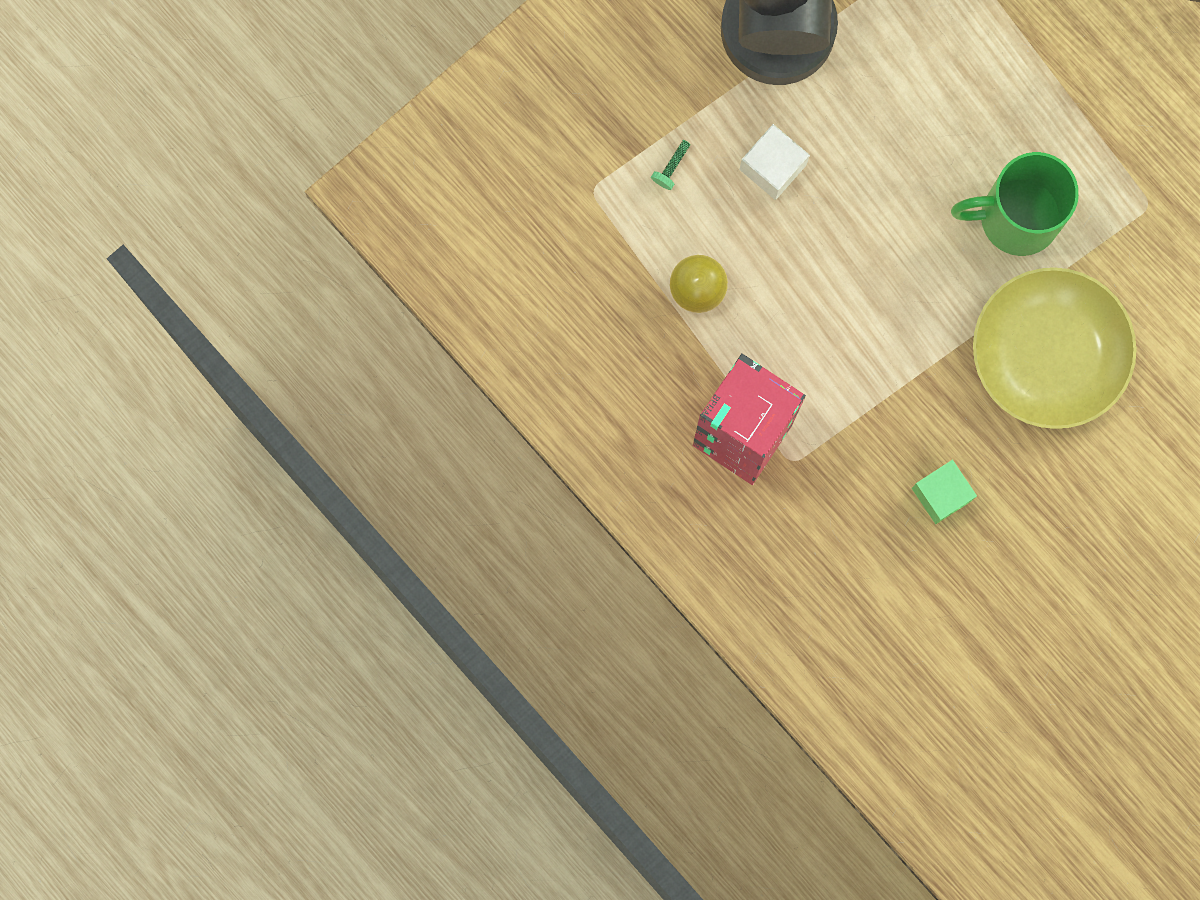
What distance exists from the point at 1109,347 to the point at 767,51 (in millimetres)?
443

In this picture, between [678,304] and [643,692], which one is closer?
[678,304]

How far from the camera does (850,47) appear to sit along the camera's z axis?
9.659 ft

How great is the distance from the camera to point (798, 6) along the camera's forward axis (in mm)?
2777

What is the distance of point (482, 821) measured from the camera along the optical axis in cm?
354.7

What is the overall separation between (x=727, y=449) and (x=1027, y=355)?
33.9 centimetres

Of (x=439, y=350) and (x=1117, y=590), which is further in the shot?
(x=439, y=350)

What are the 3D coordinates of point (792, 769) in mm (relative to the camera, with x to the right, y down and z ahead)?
(232, 384, 3556)

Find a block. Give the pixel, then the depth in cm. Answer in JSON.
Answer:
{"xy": [944, 492], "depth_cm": 284.2}

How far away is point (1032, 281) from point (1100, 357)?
0.329 feet

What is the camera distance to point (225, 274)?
3.636 metres

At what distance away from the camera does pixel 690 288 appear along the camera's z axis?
2.856 m

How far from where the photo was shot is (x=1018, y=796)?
2845mm

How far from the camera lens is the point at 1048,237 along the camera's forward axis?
284.3 centimetres

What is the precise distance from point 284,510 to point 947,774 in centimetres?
106.6

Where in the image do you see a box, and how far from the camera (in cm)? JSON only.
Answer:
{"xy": [747, 419], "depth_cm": 268.6}

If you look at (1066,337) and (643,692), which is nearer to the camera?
(1066,337)

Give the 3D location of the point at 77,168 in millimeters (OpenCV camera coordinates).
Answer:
(-646, -348, 3654)

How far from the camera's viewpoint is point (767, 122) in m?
2.934
